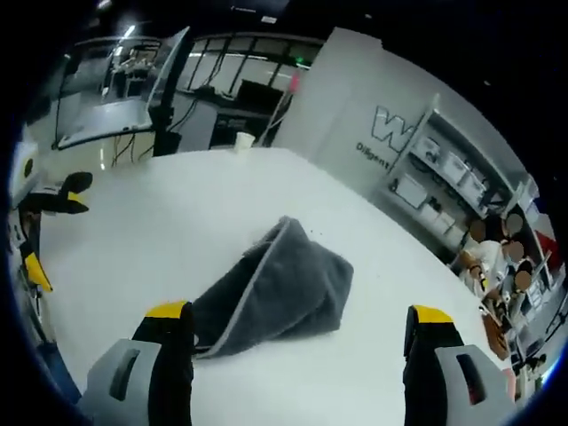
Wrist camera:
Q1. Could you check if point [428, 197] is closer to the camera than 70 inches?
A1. no

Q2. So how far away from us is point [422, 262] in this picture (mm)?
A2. 701

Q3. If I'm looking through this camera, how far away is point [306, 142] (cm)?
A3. 249.7

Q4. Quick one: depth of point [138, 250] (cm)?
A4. 22.4

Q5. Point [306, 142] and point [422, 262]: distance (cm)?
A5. 225.8

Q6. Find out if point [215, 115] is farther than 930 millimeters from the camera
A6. yes

